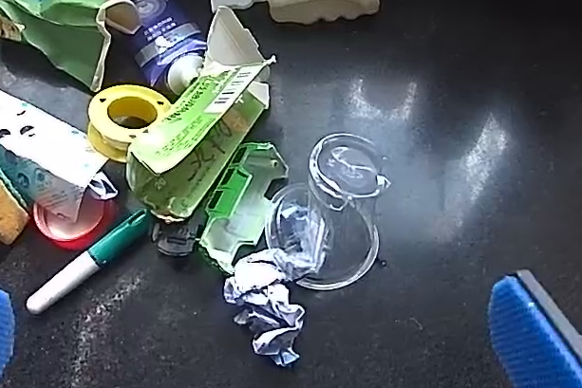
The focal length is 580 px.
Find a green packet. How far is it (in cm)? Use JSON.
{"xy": [178, 157], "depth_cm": 31.4}
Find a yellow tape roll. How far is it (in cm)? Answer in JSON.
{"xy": [120, 114], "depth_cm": 38.6}
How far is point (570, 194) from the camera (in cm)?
33.9
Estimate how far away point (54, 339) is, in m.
0.325
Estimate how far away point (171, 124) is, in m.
0.346
